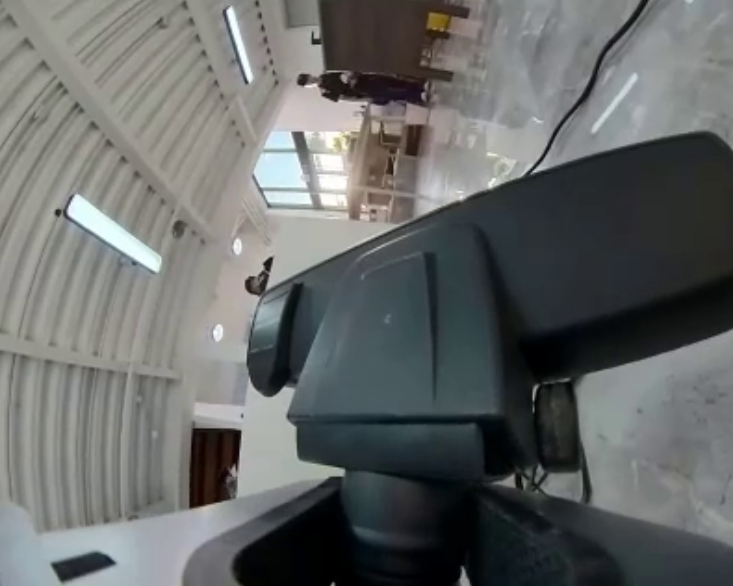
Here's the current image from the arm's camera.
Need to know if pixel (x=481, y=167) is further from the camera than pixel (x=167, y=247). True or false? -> False
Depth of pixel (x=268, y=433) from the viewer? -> Approximately 0.63 m.
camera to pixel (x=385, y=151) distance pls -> It's 5.12 m away.
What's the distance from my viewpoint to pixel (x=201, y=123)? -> About 3.40 m.
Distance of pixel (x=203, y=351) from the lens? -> 3.38 m or so.
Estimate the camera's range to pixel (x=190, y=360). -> Maybe 3.32 m.
